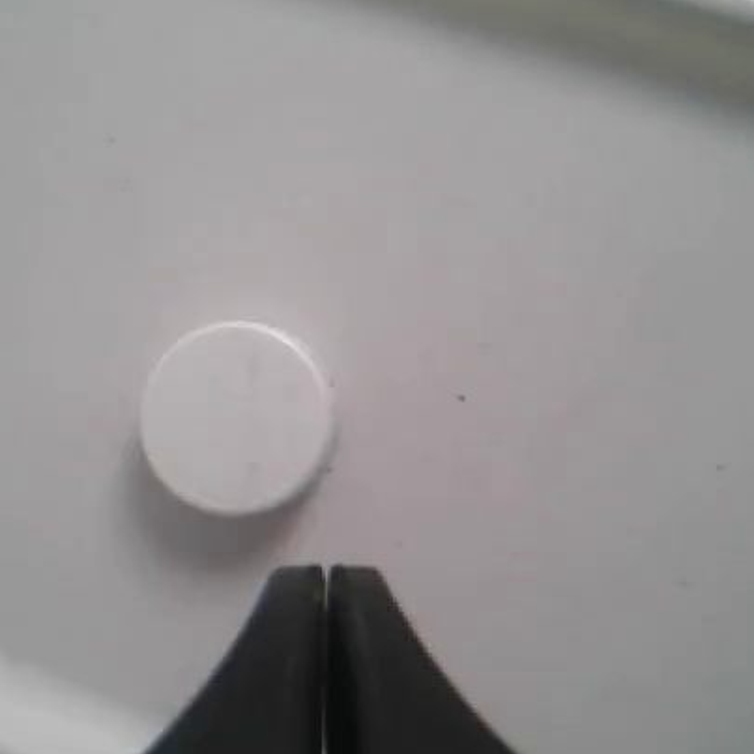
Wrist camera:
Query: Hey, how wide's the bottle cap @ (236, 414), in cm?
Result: About 4.2 cm, judging by the image.
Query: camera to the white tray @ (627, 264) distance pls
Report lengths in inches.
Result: Depth: 7.6 in.
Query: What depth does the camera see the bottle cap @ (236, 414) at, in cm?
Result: The depth is 19.7 cm.
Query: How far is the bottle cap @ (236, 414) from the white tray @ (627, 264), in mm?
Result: Straight line: 88 mm.
